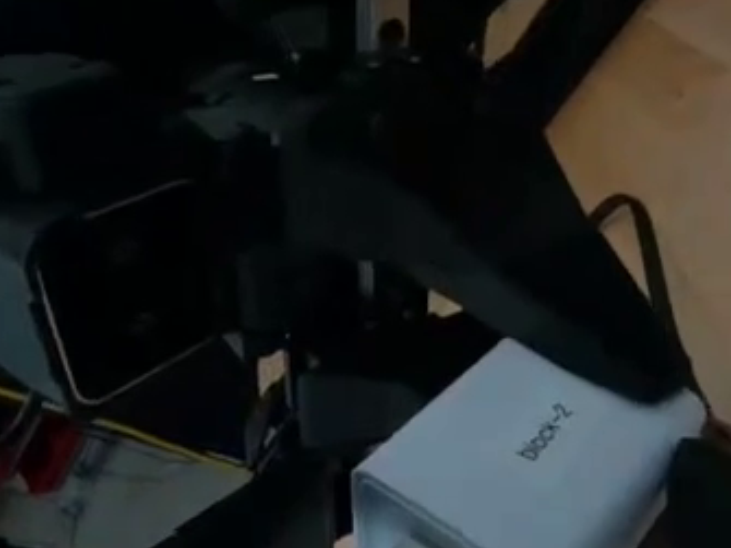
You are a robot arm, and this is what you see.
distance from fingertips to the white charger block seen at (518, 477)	0.5 cm
